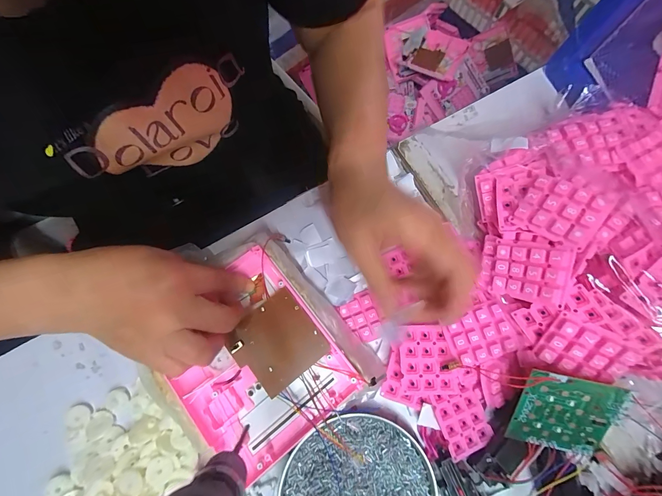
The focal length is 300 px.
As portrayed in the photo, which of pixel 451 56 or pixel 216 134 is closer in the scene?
pixel 216 134

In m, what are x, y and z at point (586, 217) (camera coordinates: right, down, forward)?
(0.205, -0.024, 0.243)

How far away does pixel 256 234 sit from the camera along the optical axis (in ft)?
1.024

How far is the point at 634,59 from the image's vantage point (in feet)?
1.234

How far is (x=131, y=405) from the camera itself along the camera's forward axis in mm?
296

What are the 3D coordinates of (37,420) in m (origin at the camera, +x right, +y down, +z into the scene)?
(-0.284, 0.167, 0.293)

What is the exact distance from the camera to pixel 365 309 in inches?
12.35

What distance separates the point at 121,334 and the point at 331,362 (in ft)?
0.555

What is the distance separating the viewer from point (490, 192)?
29.5 cm

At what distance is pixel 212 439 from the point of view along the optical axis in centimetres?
25.4

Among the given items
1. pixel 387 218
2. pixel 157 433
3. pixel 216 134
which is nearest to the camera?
pixel 387 218

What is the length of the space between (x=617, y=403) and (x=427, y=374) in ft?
0.453

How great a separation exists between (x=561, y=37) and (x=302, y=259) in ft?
3.599

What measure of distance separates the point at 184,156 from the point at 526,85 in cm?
43.0

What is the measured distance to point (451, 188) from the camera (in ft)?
1.123

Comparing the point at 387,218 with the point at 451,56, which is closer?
the point at 387,218

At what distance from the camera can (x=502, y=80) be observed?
3.398ft

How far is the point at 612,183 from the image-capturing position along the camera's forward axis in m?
0.256

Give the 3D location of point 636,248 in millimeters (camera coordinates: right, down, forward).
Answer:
(235, 1, 234)

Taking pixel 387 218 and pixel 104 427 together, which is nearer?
pixel 387 218

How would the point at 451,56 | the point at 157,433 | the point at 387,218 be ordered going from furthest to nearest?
the point at 451,56 → the point at 157,433 → the point at 387,218

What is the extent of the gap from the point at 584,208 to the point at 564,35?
97.9 cm

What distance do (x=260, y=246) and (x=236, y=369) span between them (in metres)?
0.118
